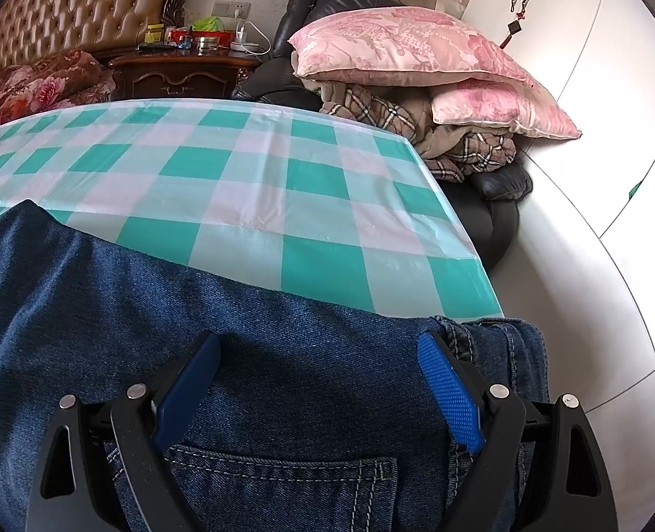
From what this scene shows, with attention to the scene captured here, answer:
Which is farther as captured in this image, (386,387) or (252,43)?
(252,43)

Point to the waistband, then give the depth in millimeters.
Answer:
[494,337], 117 millimeters

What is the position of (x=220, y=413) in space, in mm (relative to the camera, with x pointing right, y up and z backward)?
(-40, -56, -87)

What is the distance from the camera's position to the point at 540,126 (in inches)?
19.89

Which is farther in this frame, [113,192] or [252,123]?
[252,123]

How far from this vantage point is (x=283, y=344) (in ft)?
0.351

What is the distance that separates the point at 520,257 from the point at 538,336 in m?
0.795

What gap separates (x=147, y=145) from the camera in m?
0.213

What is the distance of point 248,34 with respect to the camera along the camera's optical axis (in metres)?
0.777

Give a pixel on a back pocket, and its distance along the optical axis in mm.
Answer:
(276, 489), 75 mm

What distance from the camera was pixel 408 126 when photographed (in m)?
0.546

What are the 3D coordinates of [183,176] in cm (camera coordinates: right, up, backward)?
(-11.8, 7.3, -19.5)

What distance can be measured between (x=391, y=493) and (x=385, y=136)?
1.307 ft

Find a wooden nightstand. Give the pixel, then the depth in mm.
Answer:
(183, 73), 668 mm

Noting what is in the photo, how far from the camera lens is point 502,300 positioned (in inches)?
31.30

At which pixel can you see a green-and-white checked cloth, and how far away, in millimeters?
(249, 180), 212 millimeters

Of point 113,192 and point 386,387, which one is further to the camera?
point 113,192

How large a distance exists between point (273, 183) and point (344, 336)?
0.503 ft

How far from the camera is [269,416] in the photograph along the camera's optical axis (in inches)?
3.58

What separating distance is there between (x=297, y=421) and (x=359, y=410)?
0.025 metres

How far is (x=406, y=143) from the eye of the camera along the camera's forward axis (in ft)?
1.187
